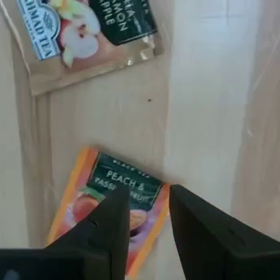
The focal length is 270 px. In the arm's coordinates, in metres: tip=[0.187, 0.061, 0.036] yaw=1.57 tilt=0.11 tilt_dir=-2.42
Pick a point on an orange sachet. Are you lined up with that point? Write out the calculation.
Orange sachet: at (143, 192)
Spot straight below the gripper: (149, 156)
Error right in the image ≈ -0.003 m
Error up in the image ≈ -0.022 m
Image right, in the arm's axes = (cos(yaw), sin(yaw)) = (cos(1.57), sin(1.57)) = (0.001, 1.000)
Image up, in the arm's axes = (-sin(yaw), cos(yaw)) = (-1.000, 0.001)
Move = error right × image right + error up × image up = -0.003 × (0.001, 1.000) + (-0.022) × (-1.000, 0.001) = (0.022, -0.003) m
Goal = tip + move = (0.187, 0.061) + (0.022, -0.003) = (0.209, 0.058) m
Distance to move = √(0.022² + (-0.003)²) = 0.022 m
Lined up (within 0.02 m)? 0.022 ≥ 0.02, so no
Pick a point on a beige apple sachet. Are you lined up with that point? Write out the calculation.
Beige apple sachet: at (84, 33)
Spot straight below the gripper: (149, 156)
Error right in the image ≈ -0.035 m
Error up in the image ≈ 0.068 m
Image right, in the arm's axes = (cos(yaw), sin(yaw)) = (cos(1.57), sin(1.57)) = (0.001, 1.000)
Image up, in the arm's axes = (-sin(yaw), cos(yaw)) = (-1.000, 0.001)
Move = error right × image right + error up × image up = -0.035 × (0.001, 1.000) + 0.068 × (-1.000, 0.001) = (-0.068, -0.035) m
Goal = tip + move = (0.187, 0.061) + (-0.068, -0.035) = (0.119, 0.026) m
Distance to move = √((-0.068)² + (-0.035)²) = 0.076 m
Lined up (within 0.02 m)? 0.076 ≥ 0.02, so no
